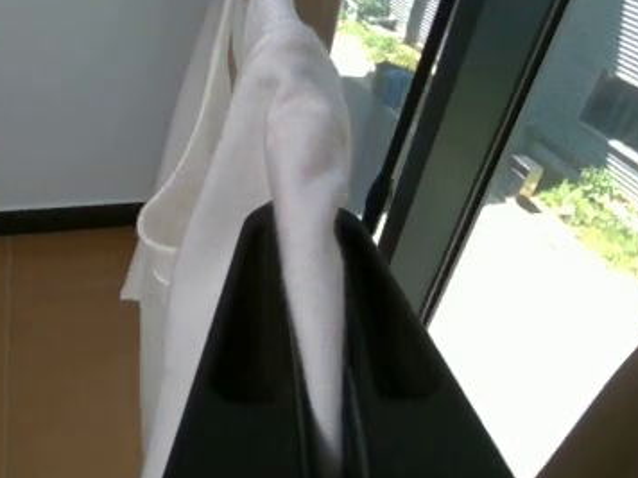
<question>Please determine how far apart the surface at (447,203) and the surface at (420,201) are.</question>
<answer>0.039 m or so.</answer>
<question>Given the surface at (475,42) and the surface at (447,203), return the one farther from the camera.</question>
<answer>I'd go with the surface at (447,203).</answer>
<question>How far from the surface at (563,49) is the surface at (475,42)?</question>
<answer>They're about 0.111 m apart.</answer>
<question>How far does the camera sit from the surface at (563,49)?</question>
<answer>Roughly 0.723 m.</answer>
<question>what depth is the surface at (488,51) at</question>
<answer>I'd estimate 0.711 m.</answer>
